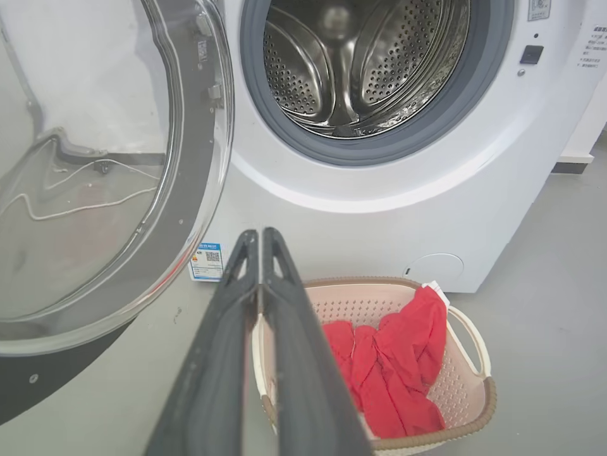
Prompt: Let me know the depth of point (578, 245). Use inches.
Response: about 35.0 inches

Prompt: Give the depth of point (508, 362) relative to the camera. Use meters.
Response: about 0.613 meters

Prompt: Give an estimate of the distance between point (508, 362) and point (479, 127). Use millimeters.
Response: about 437 millimeters

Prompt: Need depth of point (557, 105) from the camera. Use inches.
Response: about 17.3 inches

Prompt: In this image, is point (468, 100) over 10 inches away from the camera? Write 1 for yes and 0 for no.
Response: 1

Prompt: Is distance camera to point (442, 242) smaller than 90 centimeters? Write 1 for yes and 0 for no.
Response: 1

